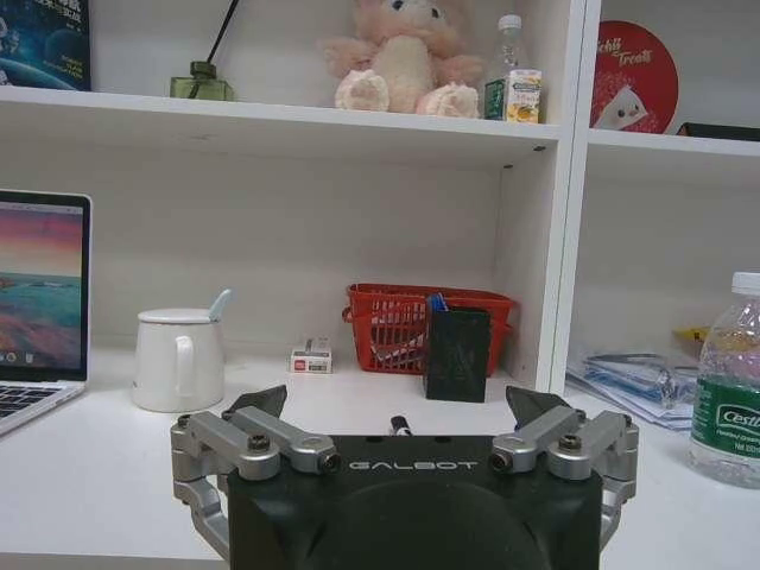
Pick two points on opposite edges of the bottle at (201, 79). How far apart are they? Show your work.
True span: about 8.1 cm
Edge pixels: (172, 78), (224, 81)
Span in pixels = sqrt((224 - 172)^2 + (81 - 78)^2) = 52 px
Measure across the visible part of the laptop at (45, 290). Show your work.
True span: about 22.3 cm
Edge pixels: (45, 194), (45, 411)
Span in pixels = 411 - 194 = 217 px
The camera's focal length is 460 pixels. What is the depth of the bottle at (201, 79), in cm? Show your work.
Depth = focal length * true span / span in pixels = 460 * 8.1 / 52 = 71.7 cm
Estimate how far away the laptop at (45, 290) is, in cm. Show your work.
Depth = focal length * true span / span in pixels = 460 * 22.3 / 217 = 47.3 cm
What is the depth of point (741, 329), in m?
0.375
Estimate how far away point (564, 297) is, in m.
0.577
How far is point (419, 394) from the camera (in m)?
0.569
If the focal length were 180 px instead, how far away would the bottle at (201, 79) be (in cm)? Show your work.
Depth = focal length * true span / span in pixels = 180 * 8.1 / 52 = 28.0 cm
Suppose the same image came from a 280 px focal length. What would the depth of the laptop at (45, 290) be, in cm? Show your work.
Depth = focal length * true span / span in pixels = 280 * 22.3 / 217 = 28.8 cm
